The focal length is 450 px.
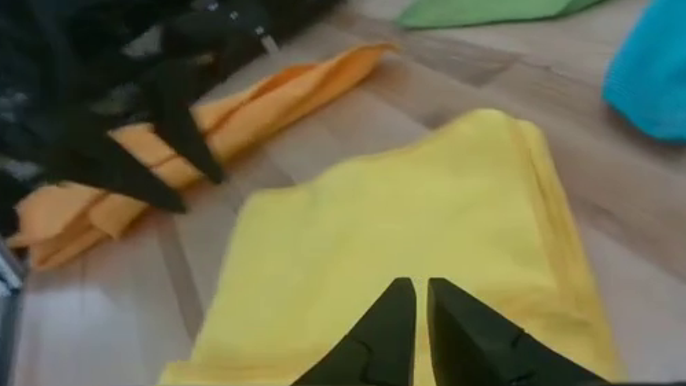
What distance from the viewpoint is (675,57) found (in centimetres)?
21.7

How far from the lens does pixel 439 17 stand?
1.226 ft

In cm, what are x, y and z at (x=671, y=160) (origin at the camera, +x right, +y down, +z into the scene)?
(14.8, -1.5, 19.0)

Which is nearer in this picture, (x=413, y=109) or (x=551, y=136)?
(x=551, y=136)

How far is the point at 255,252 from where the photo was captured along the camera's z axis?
10.88 inches

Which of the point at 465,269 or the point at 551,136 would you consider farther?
the point at 551,136

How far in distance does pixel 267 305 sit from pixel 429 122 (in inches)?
5.95

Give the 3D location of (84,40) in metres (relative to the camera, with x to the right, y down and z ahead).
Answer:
(-0.137, -0.081, 0.252)

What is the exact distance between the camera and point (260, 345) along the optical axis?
0.224 meters

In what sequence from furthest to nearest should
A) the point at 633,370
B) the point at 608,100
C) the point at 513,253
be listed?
the point at 608,100, the point at 513,253, the point at 633,370

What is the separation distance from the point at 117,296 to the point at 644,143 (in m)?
0.337

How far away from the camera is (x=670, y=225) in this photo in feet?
0.560

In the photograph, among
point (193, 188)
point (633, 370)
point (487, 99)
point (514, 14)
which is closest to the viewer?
point (633, 370)

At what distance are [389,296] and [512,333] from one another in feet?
0.088

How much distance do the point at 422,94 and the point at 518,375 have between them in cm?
27.6

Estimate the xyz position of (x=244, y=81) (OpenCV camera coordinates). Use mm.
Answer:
(-102, -115, 480)

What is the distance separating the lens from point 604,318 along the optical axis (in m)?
0.159

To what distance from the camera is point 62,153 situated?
9.69 inches

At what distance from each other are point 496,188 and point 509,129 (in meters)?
0.040

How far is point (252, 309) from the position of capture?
0.804ft

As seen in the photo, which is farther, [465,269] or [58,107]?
[58,107]

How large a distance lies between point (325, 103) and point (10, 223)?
0.318 metres

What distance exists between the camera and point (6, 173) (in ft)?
0.781
